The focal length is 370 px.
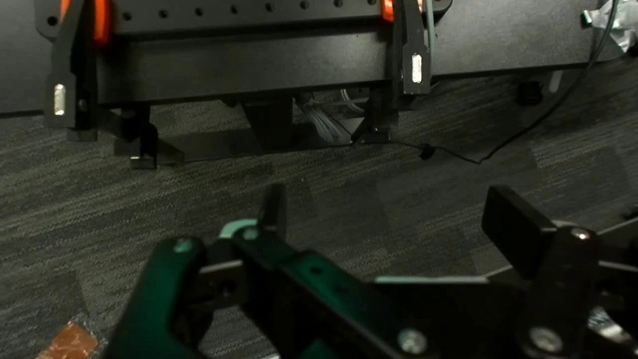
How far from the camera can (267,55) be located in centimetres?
33.0

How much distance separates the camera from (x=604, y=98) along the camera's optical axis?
3.891 feet

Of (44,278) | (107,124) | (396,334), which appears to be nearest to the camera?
(396,334)

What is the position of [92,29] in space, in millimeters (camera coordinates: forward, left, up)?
(304, 189, 125)

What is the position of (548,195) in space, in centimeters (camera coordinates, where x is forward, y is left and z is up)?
(113.4, -70.7, -4.7)

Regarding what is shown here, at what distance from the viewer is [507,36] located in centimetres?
33.4

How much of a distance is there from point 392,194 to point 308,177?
257mm

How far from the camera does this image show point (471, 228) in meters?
1.103

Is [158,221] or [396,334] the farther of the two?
[158,221]

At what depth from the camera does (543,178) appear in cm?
114.0

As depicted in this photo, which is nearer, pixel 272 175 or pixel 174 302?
pixel 174 302

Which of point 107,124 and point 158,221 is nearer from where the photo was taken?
point 107,124

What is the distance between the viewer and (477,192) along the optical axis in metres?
1.117

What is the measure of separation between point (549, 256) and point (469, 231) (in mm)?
1084

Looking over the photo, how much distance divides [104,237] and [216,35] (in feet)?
3.111

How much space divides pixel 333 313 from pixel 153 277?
4.8 cm

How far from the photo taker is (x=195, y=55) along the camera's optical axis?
12.92 inches

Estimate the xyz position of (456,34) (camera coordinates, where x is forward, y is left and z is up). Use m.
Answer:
(0.332, -0.124, 0.133)

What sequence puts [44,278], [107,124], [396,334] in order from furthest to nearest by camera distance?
[44,278], [107,124], [396,334]

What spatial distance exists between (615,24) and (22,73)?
528 mm

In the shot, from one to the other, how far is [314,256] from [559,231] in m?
0.083

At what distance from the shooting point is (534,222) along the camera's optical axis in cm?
12.7

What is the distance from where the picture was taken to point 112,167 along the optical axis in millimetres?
1083
